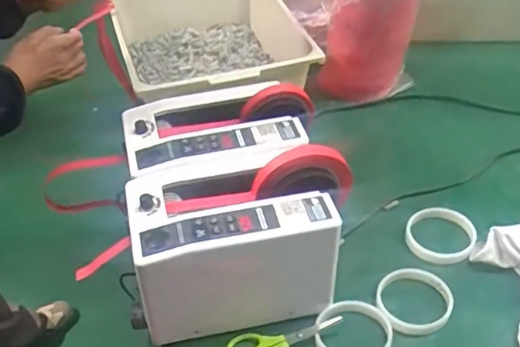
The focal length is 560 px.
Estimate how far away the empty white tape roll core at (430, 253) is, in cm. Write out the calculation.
Opposite edges: (404, 236), (477, 236)
Real size ≈ 9.4 cm
Size in pixels = 477 - 404 = 73 px
Distance = focal length · real size / size in pixels = 560 · 9.4 / 73 = 72.1 cm
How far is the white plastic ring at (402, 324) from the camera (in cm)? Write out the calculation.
Opposite edges: (375, 302), (454, 302)
Real size ≈ 9.1 cm
Size in pixels = 454 - 375 = 79 px
Distance = focal length · real size / size in pixels = 560 · 9.1 / 79 = 64.5 cm
